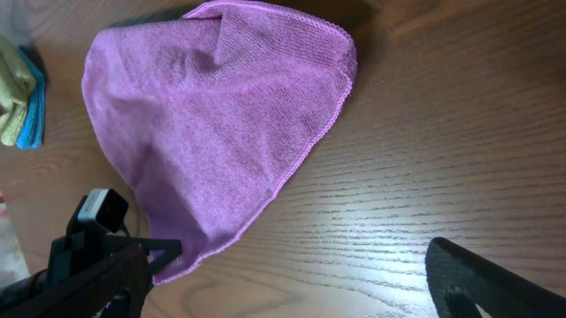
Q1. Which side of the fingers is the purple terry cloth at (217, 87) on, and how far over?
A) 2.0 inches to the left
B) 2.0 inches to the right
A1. A

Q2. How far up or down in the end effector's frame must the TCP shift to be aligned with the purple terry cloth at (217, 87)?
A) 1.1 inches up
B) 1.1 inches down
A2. A

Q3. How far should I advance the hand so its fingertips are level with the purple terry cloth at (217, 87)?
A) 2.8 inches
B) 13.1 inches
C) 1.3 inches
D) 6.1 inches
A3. D

